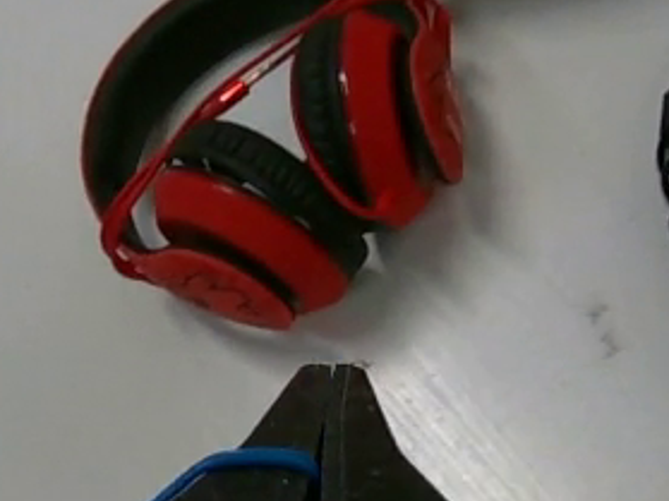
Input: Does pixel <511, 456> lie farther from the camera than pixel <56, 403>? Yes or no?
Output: No
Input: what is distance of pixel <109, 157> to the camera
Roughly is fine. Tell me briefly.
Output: Roughly 43 cm from the viewpoint.
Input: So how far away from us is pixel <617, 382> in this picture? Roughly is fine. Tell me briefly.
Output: Around 35 cm.
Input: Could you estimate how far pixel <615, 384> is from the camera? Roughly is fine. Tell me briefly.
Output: 35 cm from the camera.
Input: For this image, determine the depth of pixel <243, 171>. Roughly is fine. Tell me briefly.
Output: It's 34 cm away.
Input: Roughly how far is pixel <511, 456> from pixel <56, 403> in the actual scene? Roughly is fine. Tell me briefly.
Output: I'd say 21 cm.
